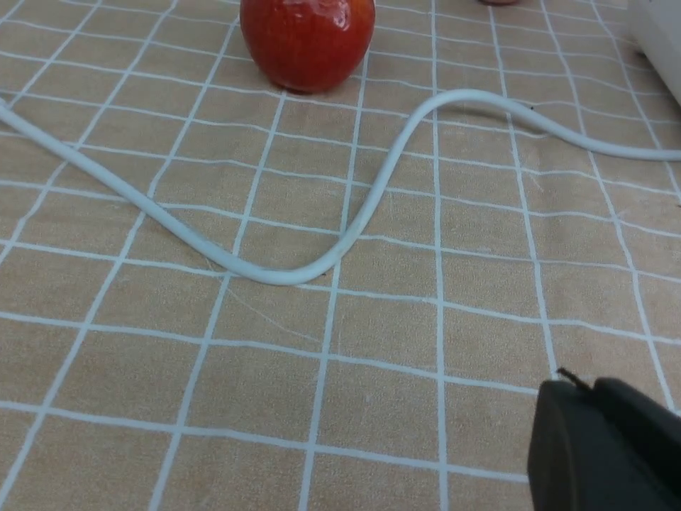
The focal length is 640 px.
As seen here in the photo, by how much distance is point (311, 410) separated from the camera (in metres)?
0.223

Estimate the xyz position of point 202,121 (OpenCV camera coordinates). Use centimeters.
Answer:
(-7.4, -7.2, 34.3)

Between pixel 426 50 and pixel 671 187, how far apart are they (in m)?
0.187

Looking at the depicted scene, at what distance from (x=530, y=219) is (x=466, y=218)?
0.037 metres

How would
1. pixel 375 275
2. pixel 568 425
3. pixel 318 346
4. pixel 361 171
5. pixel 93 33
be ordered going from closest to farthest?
1. pixel 568 425
2. pixel 318 346
3. pixel 375 275
4. pixel 361 171
5. pixel 93 33

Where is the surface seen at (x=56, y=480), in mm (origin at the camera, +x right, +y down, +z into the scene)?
(-84, 66, 188)

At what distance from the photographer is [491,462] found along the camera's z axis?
222 millimetres

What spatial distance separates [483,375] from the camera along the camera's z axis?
250 millimetres

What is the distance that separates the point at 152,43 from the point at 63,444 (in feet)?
0.901

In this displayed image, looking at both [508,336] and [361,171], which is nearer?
[508,336]

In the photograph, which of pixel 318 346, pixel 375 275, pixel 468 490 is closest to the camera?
pixel 468 490

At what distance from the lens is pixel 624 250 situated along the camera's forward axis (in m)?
0.330

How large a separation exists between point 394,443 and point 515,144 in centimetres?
22.9

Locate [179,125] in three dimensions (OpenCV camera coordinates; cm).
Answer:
(-8.5, -6.8, 33.7)

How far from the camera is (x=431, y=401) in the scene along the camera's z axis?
236 mm

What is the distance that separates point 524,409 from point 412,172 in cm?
14.9

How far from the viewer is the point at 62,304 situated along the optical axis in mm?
236

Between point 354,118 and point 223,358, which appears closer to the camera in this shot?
point 223,358

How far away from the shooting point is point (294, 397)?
0.225 metres

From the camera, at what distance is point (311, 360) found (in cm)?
23.9

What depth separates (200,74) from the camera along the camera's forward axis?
14.88 inches

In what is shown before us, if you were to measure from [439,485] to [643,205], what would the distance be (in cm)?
22.9

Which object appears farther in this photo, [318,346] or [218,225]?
[218,225]
